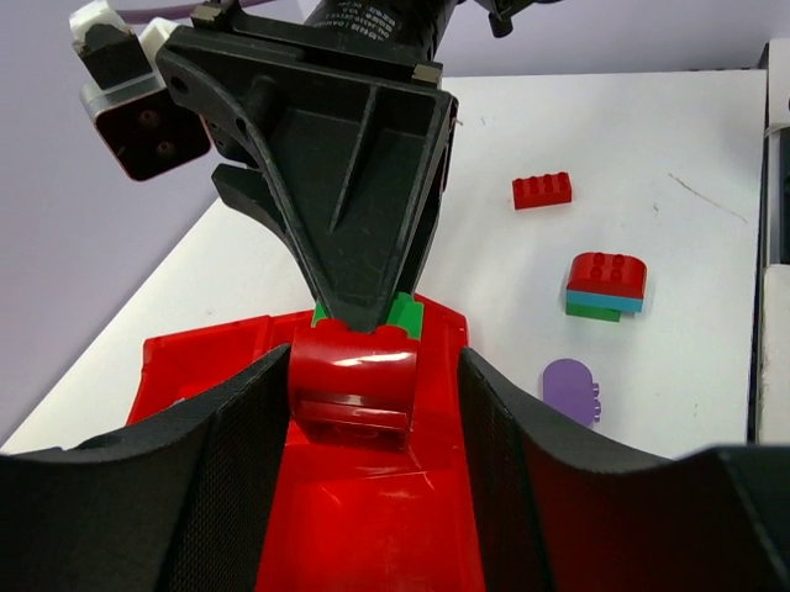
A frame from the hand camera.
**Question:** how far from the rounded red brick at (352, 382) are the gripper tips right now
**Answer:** About 1.1 inches straight-line.

